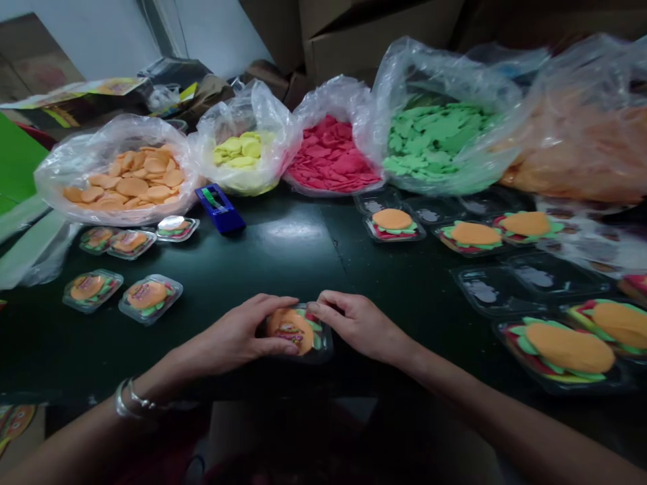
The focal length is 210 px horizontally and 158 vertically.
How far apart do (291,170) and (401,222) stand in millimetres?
275

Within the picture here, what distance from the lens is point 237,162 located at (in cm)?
53.6

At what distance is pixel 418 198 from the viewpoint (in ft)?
1.644

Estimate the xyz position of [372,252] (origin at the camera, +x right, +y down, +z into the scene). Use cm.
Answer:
(7.8, 2.4, 41.2)

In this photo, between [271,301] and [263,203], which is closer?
[271,301]

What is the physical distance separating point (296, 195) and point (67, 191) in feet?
1.887

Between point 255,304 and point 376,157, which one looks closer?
point 255,304

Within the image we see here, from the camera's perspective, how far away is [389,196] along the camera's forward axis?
498 millimetres

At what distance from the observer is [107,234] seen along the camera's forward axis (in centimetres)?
33.9

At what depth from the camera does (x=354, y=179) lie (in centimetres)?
52.2

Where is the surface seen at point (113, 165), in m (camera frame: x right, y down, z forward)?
(-0.588, -0.299, 0.455)

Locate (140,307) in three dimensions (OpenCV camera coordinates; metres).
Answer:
(-0.269, 0.131, 0.251)

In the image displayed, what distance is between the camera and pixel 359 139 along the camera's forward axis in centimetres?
51.5

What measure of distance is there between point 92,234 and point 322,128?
2.264 ft

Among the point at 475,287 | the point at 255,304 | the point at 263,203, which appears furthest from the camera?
the point at 263,203

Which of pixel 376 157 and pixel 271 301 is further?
pixel 376 157

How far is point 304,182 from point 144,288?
16.78 inches

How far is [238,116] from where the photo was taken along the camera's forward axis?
56.3 centimetres

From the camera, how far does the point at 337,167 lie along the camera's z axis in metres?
0.528

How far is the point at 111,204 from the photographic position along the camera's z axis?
1.331ft

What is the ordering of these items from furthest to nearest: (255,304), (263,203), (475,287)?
(263,203) → (475,287) → (255,304)

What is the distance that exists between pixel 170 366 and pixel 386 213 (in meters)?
0.429

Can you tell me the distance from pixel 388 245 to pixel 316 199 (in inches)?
8.15
